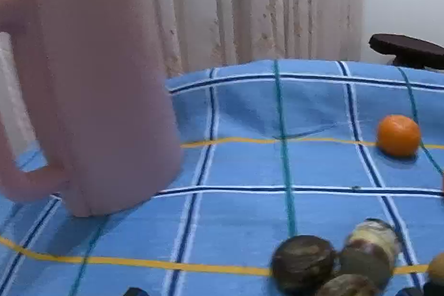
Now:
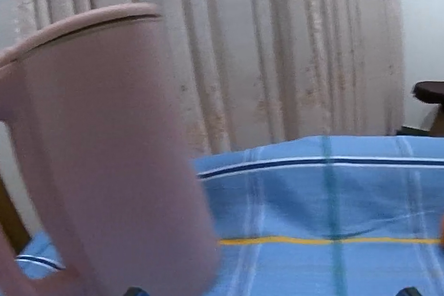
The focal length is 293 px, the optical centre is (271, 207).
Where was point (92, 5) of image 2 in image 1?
out of view
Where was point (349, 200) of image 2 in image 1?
[295, 108]
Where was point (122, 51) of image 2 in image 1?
out of view
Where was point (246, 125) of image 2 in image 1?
[203, 67]
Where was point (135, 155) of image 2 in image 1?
[121, 56]
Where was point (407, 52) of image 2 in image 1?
[367, 6]
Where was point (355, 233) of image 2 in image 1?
[301, 134]
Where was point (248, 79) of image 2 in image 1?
[206, 24]
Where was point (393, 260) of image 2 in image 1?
[333, 154]
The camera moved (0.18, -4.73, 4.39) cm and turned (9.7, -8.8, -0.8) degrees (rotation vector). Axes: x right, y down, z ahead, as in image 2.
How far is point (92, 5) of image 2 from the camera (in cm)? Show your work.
Same point in image 1: out of view, so can't triangulate
Estimated depth ≈ 52.3 cm
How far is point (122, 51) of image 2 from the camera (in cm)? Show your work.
Same point in image 1: out of view, so can't triangulate
Estimated depth ≈ 12.9 cm
